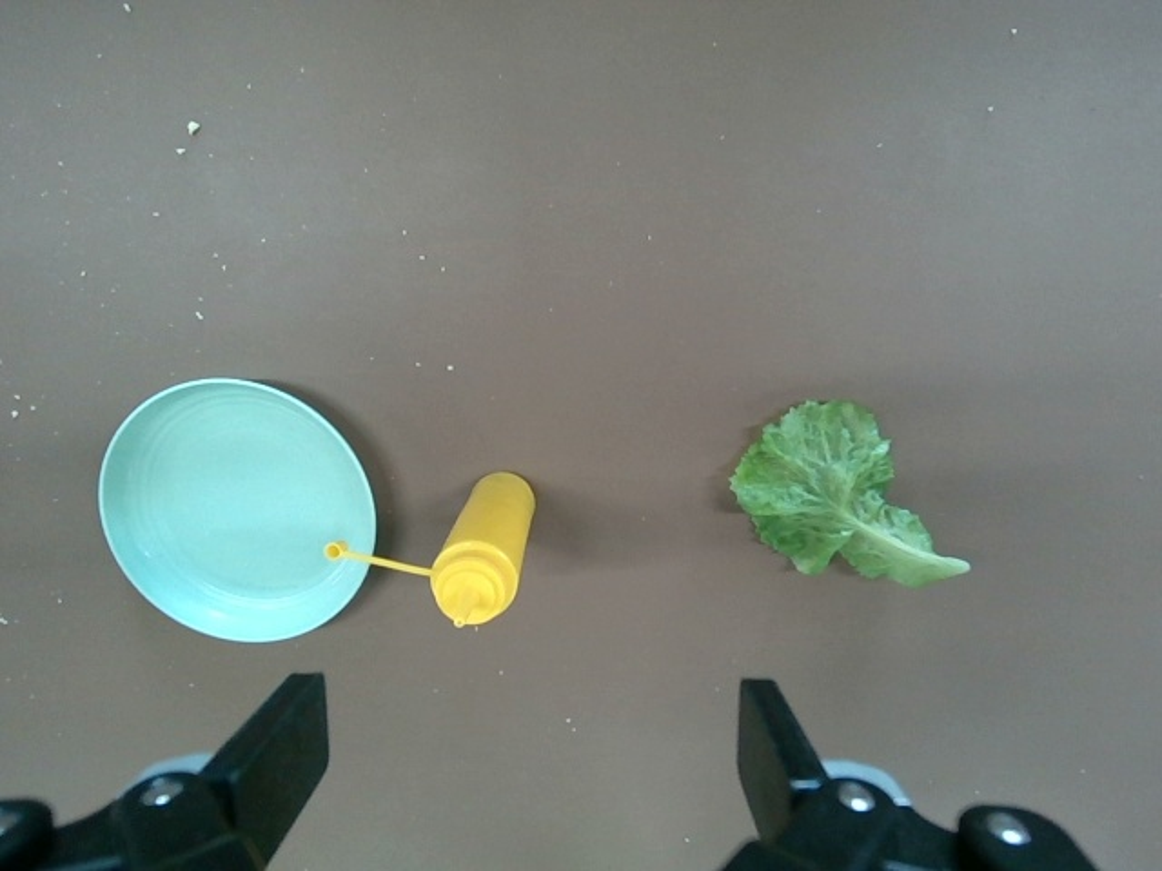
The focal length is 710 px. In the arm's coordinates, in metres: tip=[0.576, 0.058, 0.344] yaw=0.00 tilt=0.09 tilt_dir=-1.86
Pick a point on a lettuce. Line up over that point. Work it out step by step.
Lettuce: at (827, 492)
Going straight down, the gripper lands at: (578, 423)
Offset right in the image ≈ 0.174 m
Offset up in the image ≈ -0.047 m
Image right, in the arm's axes = (cos(yaw), sin(yaw)) = (cos(0.00), sin(0.00)) = (1.000, 0.000)
Image up, in the arm's axes = (-sin(yaw), cos(yaw)) = (0.000, 1.000)
Move = offset right * image right + offset up * image up = 0.174 * (1.000, 0.000) + (-0.047) * (0.000, 1.000) = (0.174, -0.047) m
Goal = tip + move = (0.576, 0.058) + (0.174, -0.047) = (0.750, 0.011) m
Length of the move = sqrt(0.174^2 + (-0.047)^2) = 0.180 m
Lined up before the move (within 0.02 m)? 0.180 >= 0.02, so no
